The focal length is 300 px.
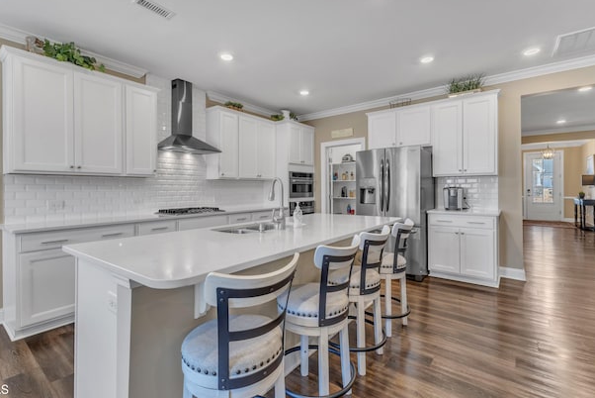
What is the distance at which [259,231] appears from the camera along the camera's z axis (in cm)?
237

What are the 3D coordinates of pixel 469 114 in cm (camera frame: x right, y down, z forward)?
(235, -116, 411)

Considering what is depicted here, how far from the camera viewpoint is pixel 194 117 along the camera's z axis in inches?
178

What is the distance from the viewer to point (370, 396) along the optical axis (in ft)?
6.00

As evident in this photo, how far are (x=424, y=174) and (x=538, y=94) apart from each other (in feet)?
5.84

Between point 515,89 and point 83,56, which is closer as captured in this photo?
point 83,56

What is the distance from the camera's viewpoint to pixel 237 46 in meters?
3.25

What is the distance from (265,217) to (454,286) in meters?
2.90

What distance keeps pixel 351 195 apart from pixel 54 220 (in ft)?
15.0

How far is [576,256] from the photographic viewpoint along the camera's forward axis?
17.4 feet

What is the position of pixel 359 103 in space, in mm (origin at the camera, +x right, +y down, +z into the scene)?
(1114, -1729, 5397)

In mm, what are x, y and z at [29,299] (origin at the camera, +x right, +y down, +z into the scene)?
(-2304, 859, 2520)

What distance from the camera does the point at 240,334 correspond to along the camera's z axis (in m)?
1.09

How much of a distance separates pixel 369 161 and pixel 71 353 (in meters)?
4.11

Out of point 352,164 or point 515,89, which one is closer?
point 515,89

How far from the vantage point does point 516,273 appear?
13.6 feet

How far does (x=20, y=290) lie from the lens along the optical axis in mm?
2470

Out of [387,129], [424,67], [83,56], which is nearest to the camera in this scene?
[83,56]

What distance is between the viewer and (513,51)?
11.3 feet

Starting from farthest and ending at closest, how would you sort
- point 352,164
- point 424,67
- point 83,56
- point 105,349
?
point 352,164, point 424,67, point 83,56, point 105,349

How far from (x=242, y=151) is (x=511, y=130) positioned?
3936mm

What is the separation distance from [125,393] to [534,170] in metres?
12.6

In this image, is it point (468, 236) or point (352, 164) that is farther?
point (352, 164)
